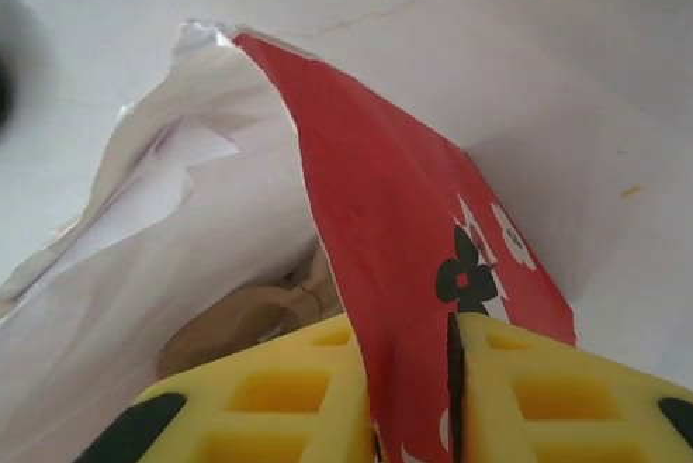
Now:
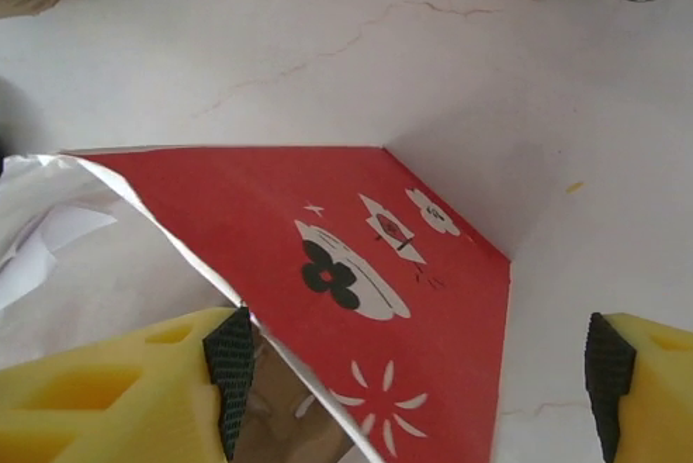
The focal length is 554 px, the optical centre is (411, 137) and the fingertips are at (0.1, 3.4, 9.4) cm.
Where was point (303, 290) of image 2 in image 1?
[430, 295]
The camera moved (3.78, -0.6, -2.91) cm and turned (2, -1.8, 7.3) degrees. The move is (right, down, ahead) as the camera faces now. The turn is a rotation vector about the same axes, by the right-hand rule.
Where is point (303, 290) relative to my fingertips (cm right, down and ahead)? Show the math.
Same point in image 1: (430, 295)
Lens distortion: small
Corrected for the turn = (430, 295) rotated by (-2, 1.8, -7.3) degrees = (469, 312)
Disparity in x = 469 − 303 = 166 px
Pixels from centre = 469 − 411 = 58 px
Depth = (focal length × move right − pixels from centre × move ahead) / disparity = (554 × 3.78 − 58 × (-2.91)) / 166 = (2094.12 − (-168.78)) / 166 = 2262.9 / 166 = 13.6 cm
Right of the camera = (x − centre x) × depth / focal length = (303 − 411) × 13.6 / 554 = -2.7 cm
Down from the camera = (y − centre y) × depth / focal length = (290 − 137) × 13.6 / 554 = 3.8 cm
Offset = (right, down, depth) − fingertips = (-2.7, 3.8, 13.6) − (0.1, 3.4, 9.4) = (-2.8, 0.4, 4.2) cm
Between the fingers? no
